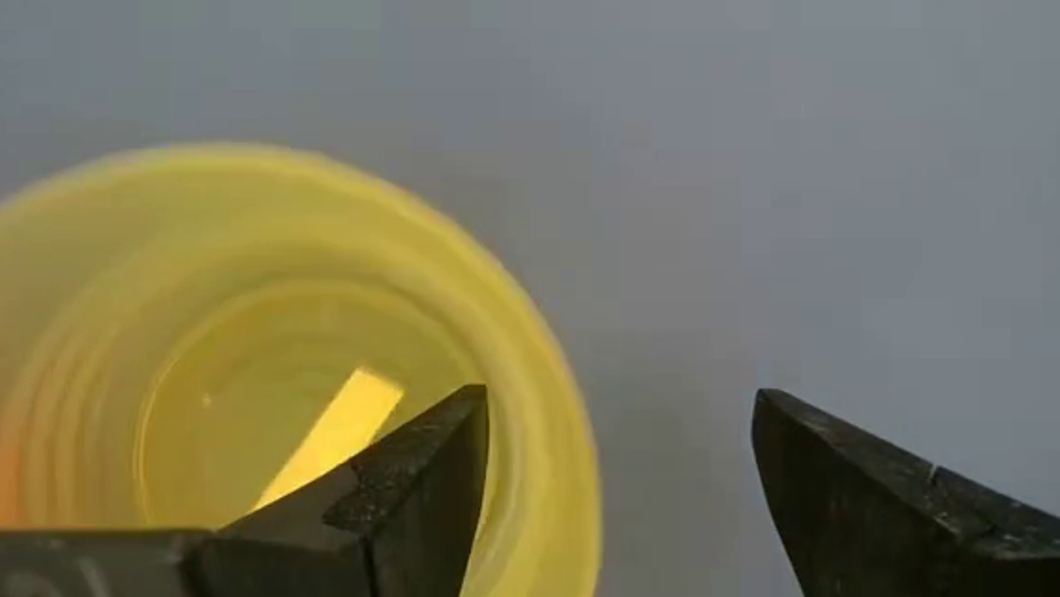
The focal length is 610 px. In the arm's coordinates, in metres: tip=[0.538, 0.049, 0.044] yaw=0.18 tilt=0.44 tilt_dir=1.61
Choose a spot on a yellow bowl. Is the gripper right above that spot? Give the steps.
Yellow bowl: pixel (199, 276)
Spot straight below the gripper: (596, 396)
Offset right in the picture ≈ -0.089 m
Offset up in the picture ≈ 0.026 m
Picture right, in the arm's axes = (cos(yaw), sin(yaw)) = (cos(0.18), sin(0.18)) = (0.984, 0.179)
Picture up, in the arm's axes = (-sin(yaw), cos(yaw)) = (-0.179, 0.984)
Move = offset right * picture right + offset up * picture up = -0.089 * (0.984, 0.179) + 0.026 * (-0.179, 0.984) = (-0.092, 0.010) m
Target = tip + move = (0.538, 0.049) + (-0.092, 0.010) = (0.446, 0.059) m
Distance to move = sqrt((-0.092)^2 + 0.010^2) = 0.093 m
Lined up (within 0.02 m)? 0.093 >= 0.02, so no
